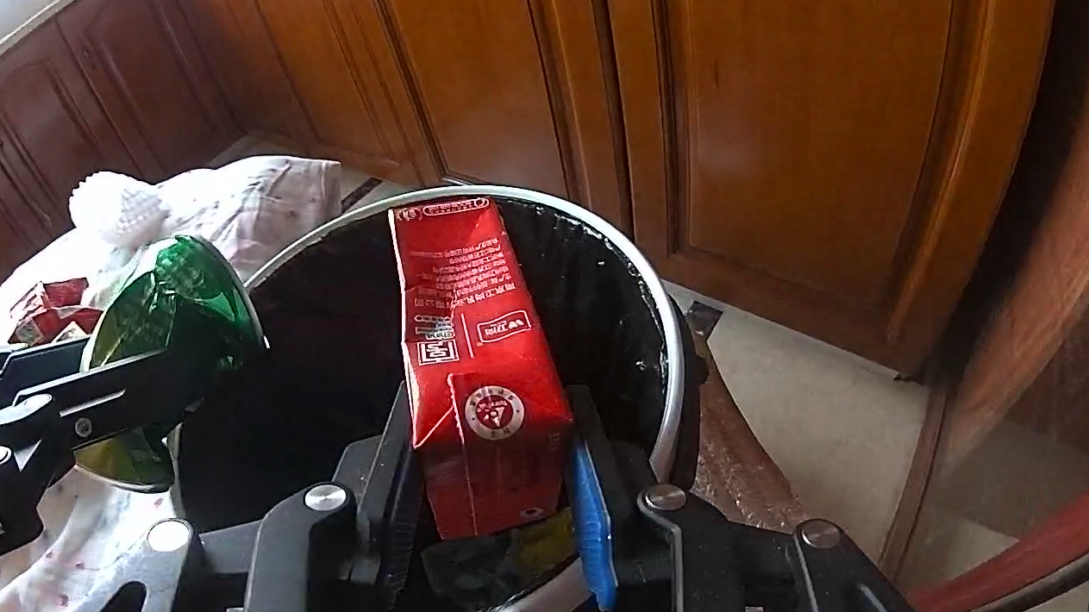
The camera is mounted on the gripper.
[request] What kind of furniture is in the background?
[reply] Brown wooden cabinets
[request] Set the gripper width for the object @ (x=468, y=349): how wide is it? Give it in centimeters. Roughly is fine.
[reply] 3 centimetres.
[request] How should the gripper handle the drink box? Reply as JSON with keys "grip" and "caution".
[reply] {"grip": "hold it gently by its opposite sides", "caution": "avoid squeezing hard, as it may crush or leak"}
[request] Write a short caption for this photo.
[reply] Gripper holding a red box over a black bin
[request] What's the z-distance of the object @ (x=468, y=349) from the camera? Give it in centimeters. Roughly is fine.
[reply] 11 centimetres.
